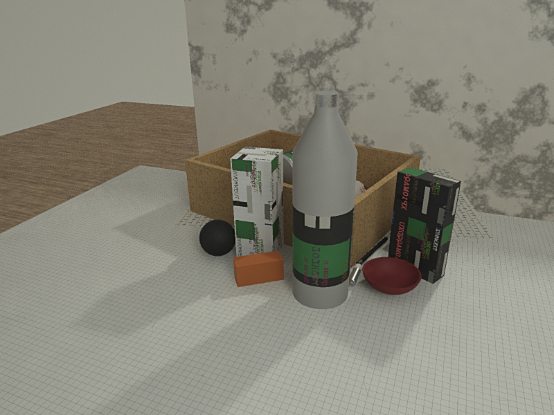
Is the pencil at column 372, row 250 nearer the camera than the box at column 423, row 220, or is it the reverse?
The box.
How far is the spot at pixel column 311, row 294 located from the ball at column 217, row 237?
20.5 cm.
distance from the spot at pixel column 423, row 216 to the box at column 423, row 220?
0.7 cm.
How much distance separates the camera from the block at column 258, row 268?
69.4 cm.
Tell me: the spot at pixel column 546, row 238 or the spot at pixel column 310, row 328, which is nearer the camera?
The spot at pixel column 310, row 328.
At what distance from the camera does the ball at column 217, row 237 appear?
74.8 cm.
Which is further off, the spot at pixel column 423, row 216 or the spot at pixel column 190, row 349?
The spot at pixel column 423, row 216.
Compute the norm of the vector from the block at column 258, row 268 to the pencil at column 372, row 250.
22.3 cm.
